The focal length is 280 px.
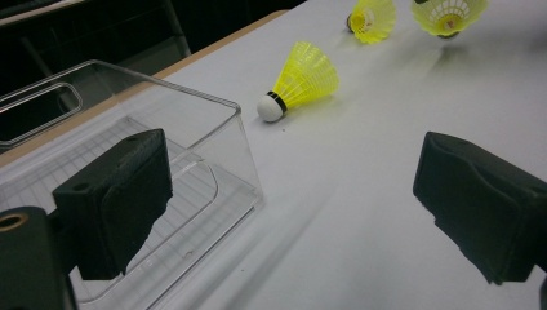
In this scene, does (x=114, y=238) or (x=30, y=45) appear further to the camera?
(x=30, y=45)

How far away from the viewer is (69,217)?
2.40 inches

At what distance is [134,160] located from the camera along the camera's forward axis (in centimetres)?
7.6

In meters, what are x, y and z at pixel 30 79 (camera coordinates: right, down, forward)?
(-1.140, -0.352, 1.306)

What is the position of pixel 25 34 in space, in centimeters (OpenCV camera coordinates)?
(-89.3, -43.4, 100.4)

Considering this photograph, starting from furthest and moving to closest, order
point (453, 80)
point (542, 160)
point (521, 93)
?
point (453, 80), point (521, 93), point (542, 160)

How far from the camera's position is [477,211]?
69 mm

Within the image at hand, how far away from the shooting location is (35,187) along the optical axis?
0.916 ft

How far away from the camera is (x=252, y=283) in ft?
0.53

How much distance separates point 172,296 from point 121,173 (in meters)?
0.12

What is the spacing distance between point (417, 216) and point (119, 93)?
0.32 m

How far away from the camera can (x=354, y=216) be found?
0.602ft

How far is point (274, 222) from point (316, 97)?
151 millimetres

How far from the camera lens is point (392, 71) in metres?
0.33

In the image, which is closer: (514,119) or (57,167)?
(514,119)

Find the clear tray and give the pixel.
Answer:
[213, 122]

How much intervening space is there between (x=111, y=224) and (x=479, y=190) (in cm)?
8.8

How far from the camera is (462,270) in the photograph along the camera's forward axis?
0.477 ft
